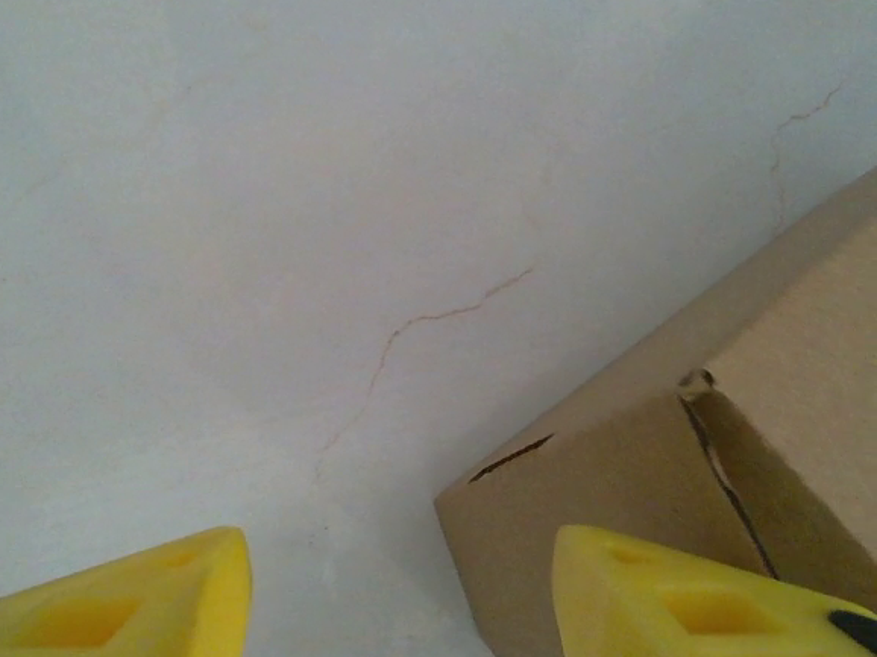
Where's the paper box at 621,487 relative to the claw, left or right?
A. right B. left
A. right

